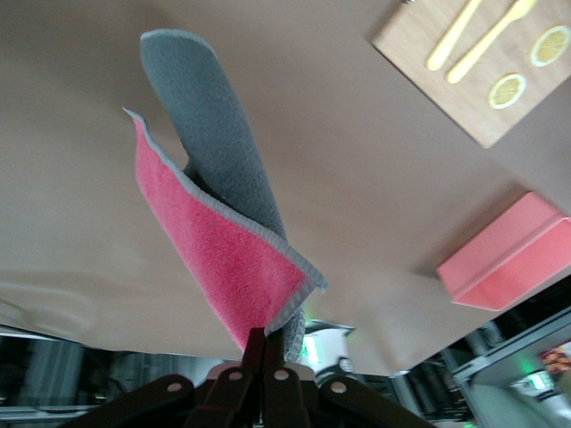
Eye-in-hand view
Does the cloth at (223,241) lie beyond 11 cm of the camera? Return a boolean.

true

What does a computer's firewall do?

It monitors network traffic and blocks connections that aren't allowed.

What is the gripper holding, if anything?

It is holding a pink and grey cloth.

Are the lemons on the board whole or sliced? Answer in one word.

Sliced

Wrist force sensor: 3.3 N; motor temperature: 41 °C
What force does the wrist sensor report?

3.3 N

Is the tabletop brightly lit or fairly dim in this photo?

Fairly dim

